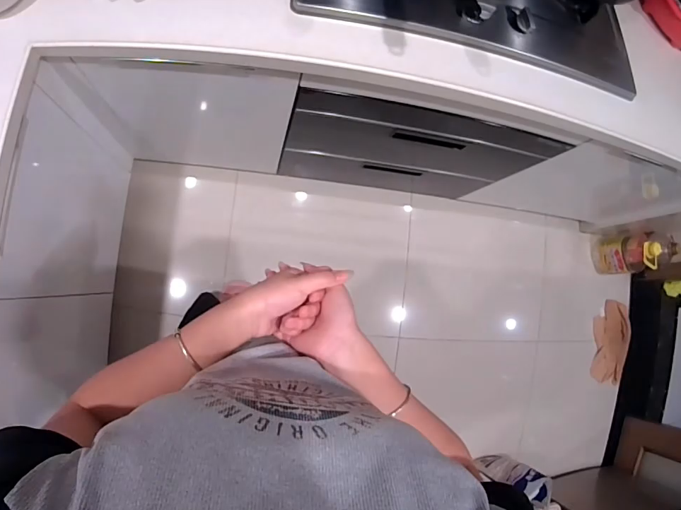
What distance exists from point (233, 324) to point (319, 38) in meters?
0.434

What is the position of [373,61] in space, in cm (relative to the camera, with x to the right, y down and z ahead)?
(5.7, -28.9, 61.1)

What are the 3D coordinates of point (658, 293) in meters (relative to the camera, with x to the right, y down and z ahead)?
(1.716, 0.241, 1.869)

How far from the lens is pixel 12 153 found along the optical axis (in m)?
0.509

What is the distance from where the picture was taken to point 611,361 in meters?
1.742

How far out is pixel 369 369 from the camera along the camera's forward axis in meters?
0.434

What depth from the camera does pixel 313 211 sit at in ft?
4.726

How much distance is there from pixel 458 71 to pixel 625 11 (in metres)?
0.540

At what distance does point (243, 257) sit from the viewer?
1.382 meters

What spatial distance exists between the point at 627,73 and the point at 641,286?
1517 millimetres

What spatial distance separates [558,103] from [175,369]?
28.83 inches

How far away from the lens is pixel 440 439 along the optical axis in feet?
1.372

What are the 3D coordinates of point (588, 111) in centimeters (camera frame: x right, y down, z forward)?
(48.4, -25.7, 70.3)

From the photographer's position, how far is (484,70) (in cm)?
63.9

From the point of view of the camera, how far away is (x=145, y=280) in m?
1.269

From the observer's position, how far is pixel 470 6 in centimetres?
41.4

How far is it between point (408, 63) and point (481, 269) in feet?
3.557

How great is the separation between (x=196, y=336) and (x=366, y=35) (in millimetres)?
495
